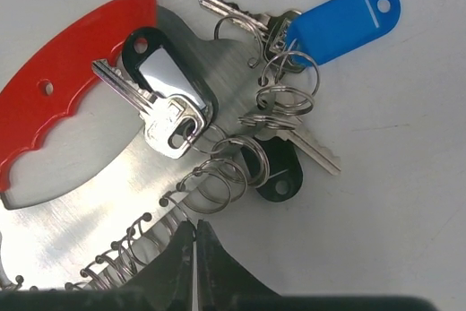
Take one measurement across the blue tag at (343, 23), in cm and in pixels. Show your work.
True size: about 2.3 cm
Endpoints: (332, 0), (355, 48)
Apparent size = sqrt((355 - 332)^2 + (48 - 0)^2) = 53 px
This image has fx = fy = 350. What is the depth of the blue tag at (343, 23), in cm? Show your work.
Distance = focal length * true size / apparent size = 350 * 2.3 / 53 = 15.2 cm
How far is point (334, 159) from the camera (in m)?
0.160
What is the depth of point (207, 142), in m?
0.145
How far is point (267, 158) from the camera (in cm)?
14.6
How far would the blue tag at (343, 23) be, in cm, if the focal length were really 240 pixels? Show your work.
Distance = focal length * true size / apparent size = 240 * 2.3 / 53 = 10.4 cm
